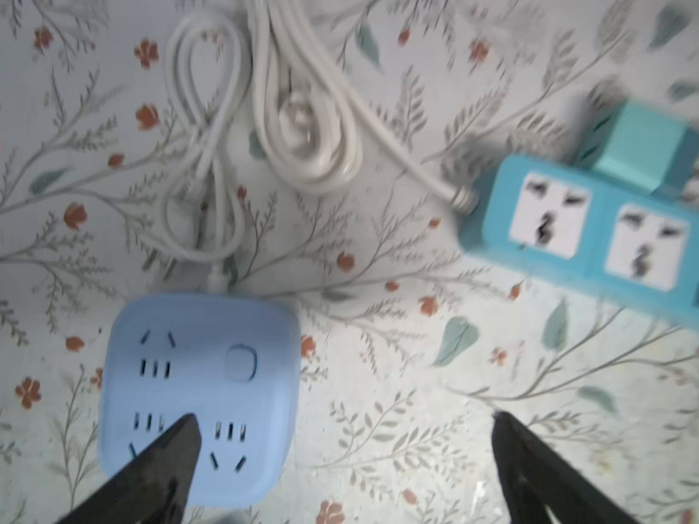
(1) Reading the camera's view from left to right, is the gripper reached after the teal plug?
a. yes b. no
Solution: b
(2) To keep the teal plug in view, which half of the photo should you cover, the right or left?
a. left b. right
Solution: a
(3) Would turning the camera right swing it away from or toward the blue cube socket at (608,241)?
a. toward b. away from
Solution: a
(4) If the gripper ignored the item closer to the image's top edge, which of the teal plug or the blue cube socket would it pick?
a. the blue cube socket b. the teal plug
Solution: a
